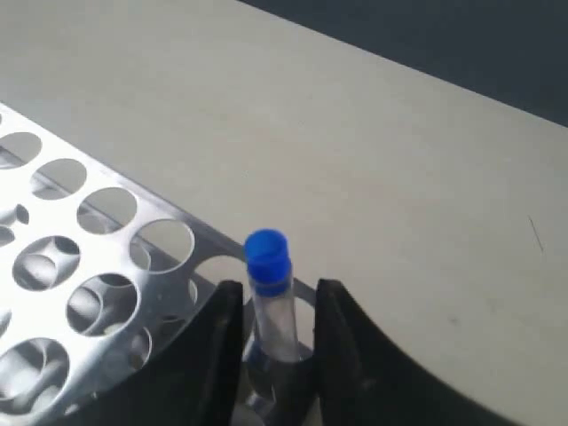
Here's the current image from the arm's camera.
Which vertical adjustment, up or down in the camera picture, aims the jaws straight at the blue-capped tube?
A) up
B) down

A

